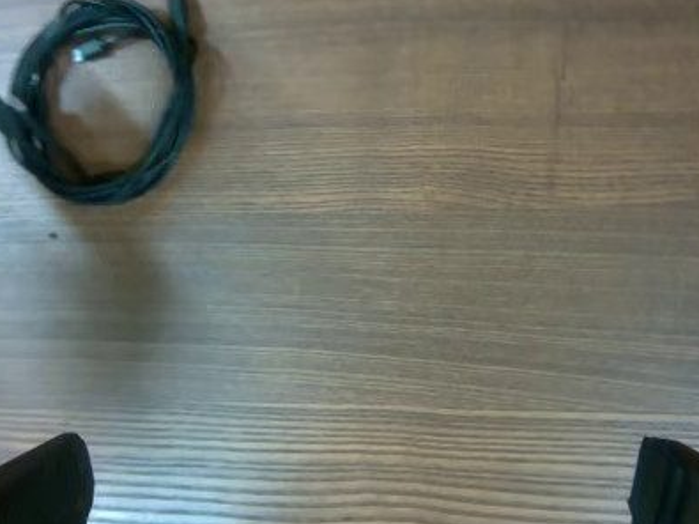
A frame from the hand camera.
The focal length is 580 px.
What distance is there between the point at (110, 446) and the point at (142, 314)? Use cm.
Just about 9.1 cm.
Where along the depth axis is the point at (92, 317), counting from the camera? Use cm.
38.1 cm or so.
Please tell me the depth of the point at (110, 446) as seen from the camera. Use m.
It's about 0.382 m away.
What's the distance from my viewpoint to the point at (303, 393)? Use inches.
14.1 in or so.
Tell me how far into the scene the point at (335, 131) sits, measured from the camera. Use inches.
Approximately 13.7 in.
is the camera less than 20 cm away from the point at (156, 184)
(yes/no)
no
